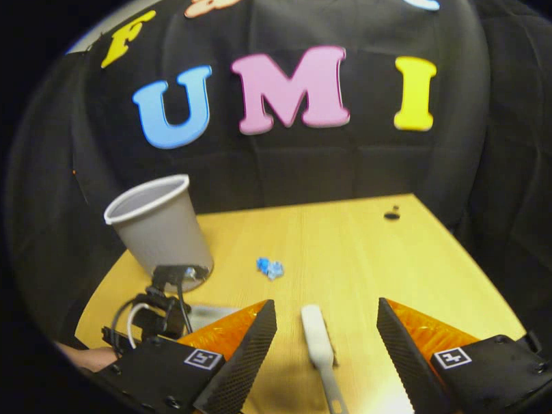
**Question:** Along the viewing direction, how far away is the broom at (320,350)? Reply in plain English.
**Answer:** From the lens, the broom at (320,350) is about 247 millimeters away.

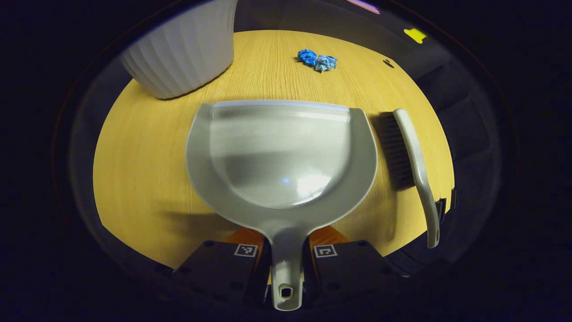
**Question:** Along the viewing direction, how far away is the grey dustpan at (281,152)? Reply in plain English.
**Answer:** From the lens, the grey dustpan at (281,152) is about 163 millimeters away.

